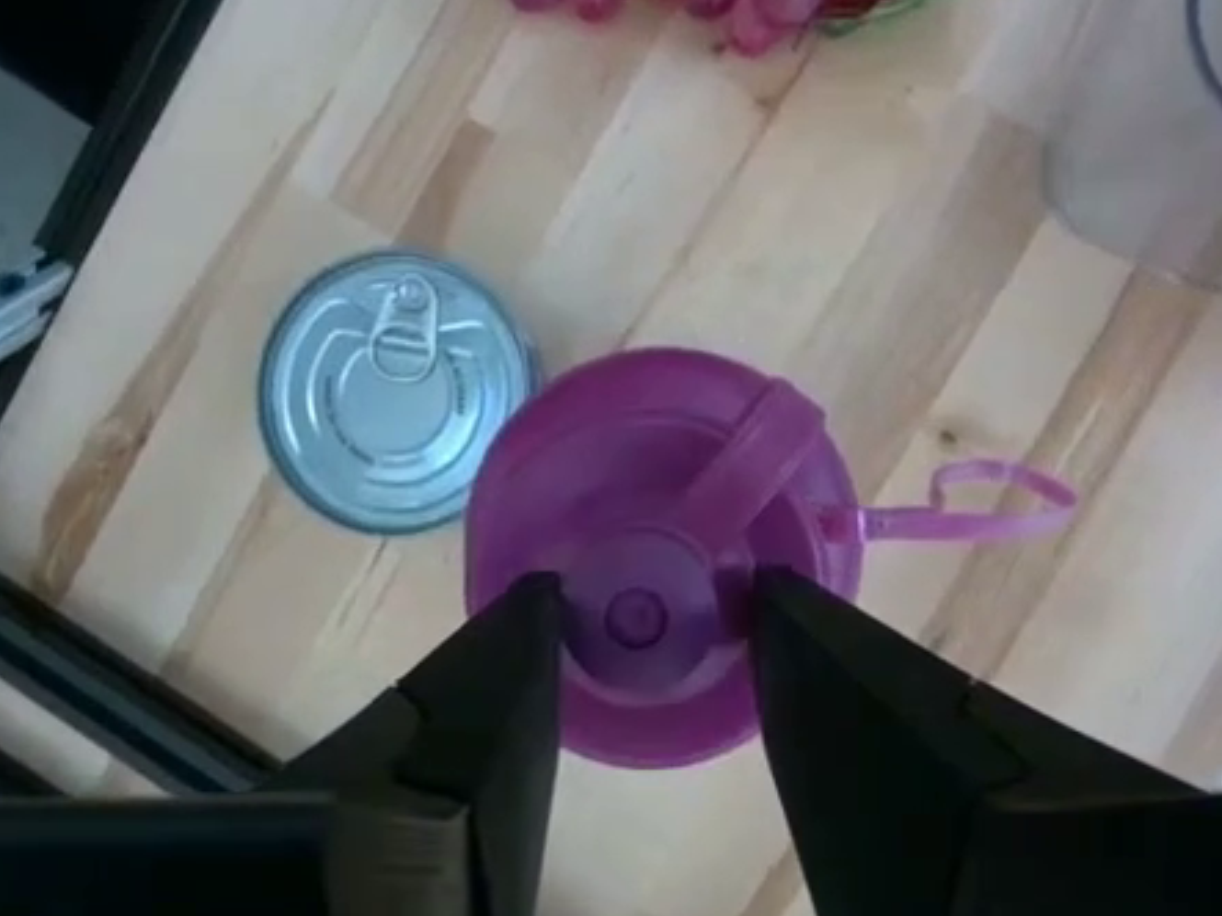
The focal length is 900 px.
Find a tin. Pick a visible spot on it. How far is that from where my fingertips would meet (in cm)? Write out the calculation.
Where the fingertips would meet: pixel (677, 620), depth ≈ 10.9 cm
Tin: pixel (401, 365), depth ≈ 26.9 cm
Forward = object depth - fingertip depth = 26.9 - 10.9 = 16.0 cm
Right of the fingertips ≈ -6.7 cm
Down from the fingertips ≈ -4.9 cm
Straight-line distance = sqrt(forward^2 + right^2 + down^2) = sqrt(16.0^2 + (-6.7)^2 + (-4.9)^2) = 18.0 cm
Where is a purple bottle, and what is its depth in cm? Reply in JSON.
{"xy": [663, 481], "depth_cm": 11.5}
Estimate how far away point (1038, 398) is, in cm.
27.5
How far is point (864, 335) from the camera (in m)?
0.281
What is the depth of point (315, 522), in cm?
30.4
